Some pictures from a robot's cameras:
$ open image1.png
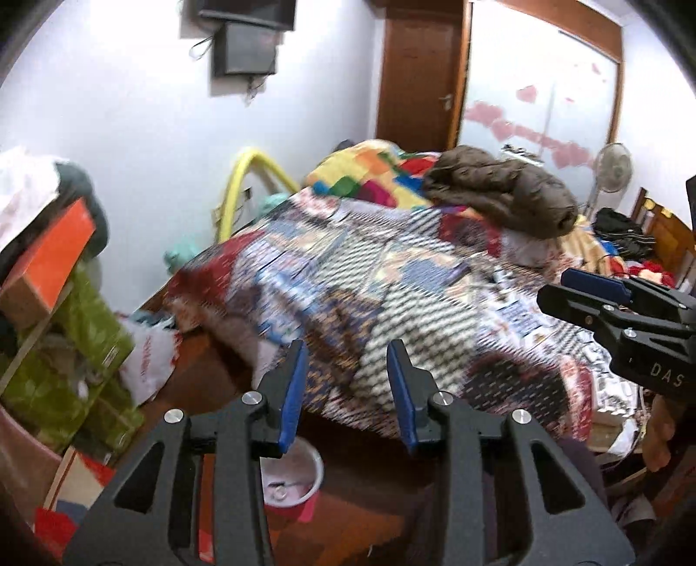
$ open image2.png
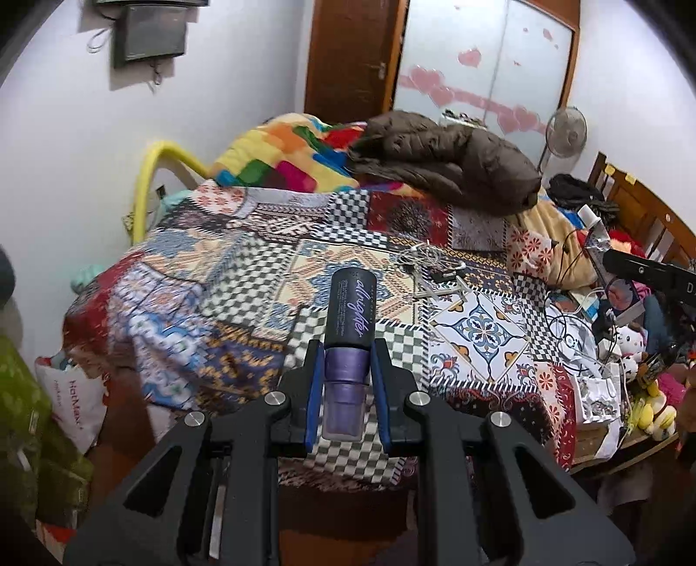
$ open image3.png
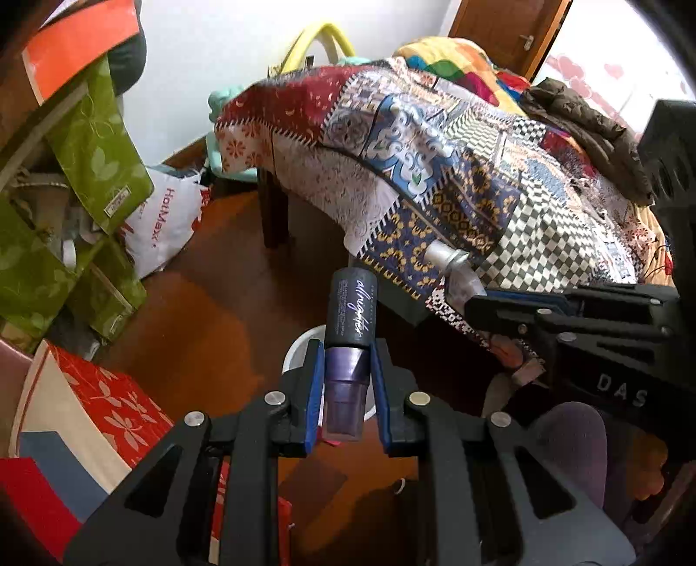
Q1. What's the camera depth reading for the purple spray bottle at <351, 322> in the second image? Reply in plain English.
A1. The distance from the camera to the purple spray bottle at <351, 322> in the second image is 12.3 cm.

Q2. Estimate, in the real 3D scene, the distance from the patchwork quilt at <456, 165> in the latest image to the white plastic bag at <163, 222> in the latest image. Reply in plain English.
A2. Straight-line distance, the patchwork quilt at <456, 165> in the latest image to the white plastic bag at <163, 222> in the latest image: 70.4 cm.

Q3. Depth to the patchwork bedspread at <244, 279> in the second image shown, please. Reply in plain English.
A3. The patchwork bedspread at <244, 279> in the second image shown lies at roughly 43.4 cm from the camera.

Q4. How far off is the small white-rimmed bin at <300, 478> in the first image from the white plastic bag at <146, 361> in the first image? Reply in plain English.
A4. The direct distance between the white plastic bag at <146, 361> in the first image and the small white-rimmed bin at <300, 478> in the first image works out to 63.1 cm.

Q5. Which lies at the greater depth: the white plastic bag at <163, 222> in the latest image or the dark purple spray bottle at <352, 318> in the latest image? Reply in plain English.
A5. For the white plastic bag at <163, 222> in the latest image versus the dark purple spray bottle at <352, 318> in the latest image, the deeper object is the white plastic bag.

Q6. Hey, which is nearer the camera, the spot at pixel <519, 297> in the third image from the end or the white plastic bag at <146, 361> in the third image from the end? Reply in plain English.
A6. Of the spot at pixel <519, 297> in the third image from the end and the white plastic bag at <146, 361> in the third image from the end, the one in front from the camera's view is the spot at pixel <519, 297> in the third image from the end.

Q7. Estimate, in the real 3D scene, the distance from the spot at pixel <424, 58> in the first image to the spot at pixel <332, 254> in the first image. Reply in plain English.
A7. The spot at pixel <332, 254> in the first image lies at a distance from the spot at pixel <424, 58> in the first image of about 281.5 cm.

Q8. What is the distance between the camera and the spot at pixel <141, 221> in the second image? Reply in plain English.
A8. The distance from the camera to the spot at pixel <141, 221> in the second image comes out to 90.1 cm.

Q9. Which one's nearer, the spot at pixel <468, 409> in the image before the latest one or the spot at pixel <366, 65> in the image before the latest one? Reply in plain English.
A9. Of the spot at pixel <468, 409> in the image before the latest one and the spot at pixel <366, 65> in the image before the latest one, the one in front from the camera's view is the spot at pixel <468, 409> in the image before the latest one.

